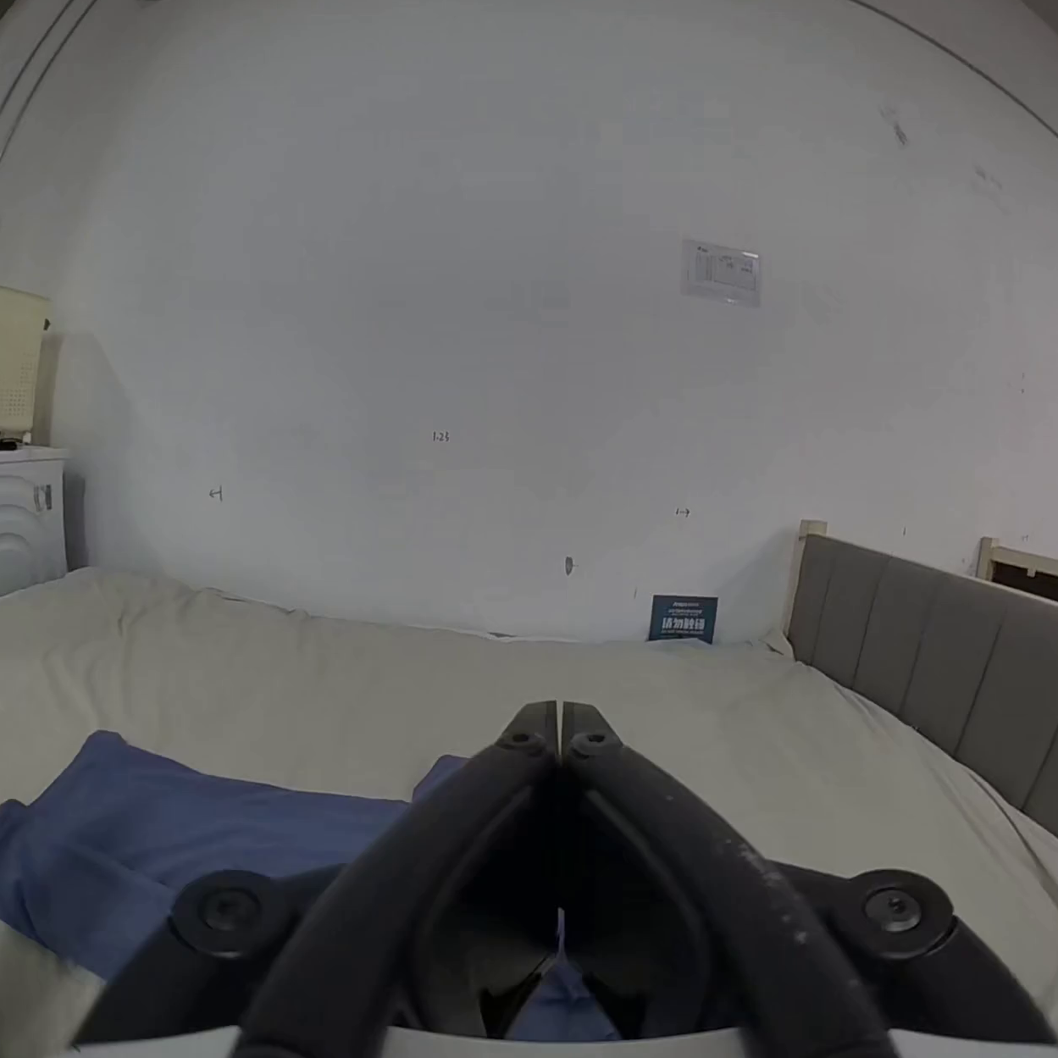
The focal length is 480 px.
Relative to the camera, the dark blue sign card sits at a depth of 46.6 in.
